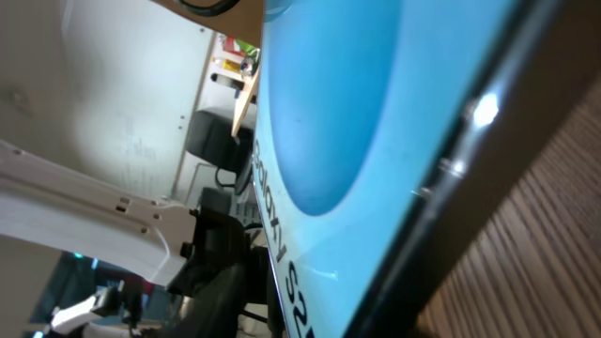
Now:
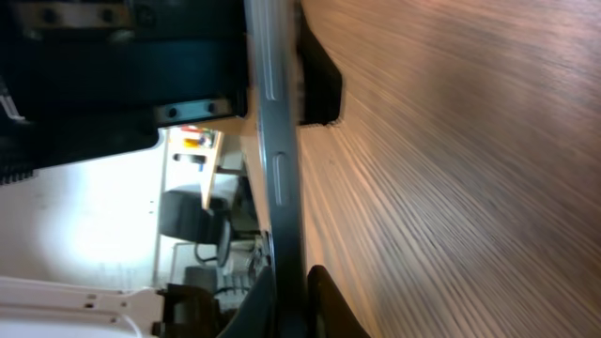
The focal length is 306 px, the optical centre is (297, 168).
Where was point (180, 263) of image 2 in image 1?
[200, 182]
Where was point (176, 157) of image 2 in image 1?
[214, 77]
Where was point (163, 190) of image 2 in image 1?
[196, 108]
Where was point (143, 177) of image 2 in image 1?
[178, 91]
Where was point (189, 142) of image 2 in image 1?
[230, 64]
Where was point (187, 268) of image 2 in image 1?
[205, 189]
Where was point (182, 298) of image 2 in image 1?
[216, 225]
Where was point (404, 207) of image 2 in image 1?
[544, 195]
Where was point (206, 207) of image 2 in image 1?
[234, 134]
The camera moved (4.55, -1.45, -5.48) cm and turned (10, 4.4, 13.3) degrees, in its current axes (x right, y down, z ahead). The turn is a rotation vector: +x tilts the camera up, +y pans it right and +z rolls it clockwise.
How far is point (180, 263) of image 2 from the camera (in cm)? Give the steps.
Match in image 1: (200, 182)
Lens distortion: small
Corrected for the turn = (200, 182) rotated by (-10, -4.4, -13.3) degrees = (183, 264)
Disparity in x = 183 - 180 = 3 px, too small to triangulate
Estimated depth ≈ 293.9 cm
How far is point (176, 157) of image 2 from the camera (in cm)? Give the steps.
Match in image 1: (214, 77)
Lens distortion: small
Corrected for the turn = (214, 77) rotated by (-10, -4.4, -13.3) degrees = (179, 155)
Disparity in x = 179 - 176 = 3 px, too small to triangulate
Estimated depth ≈ 224.8 cm
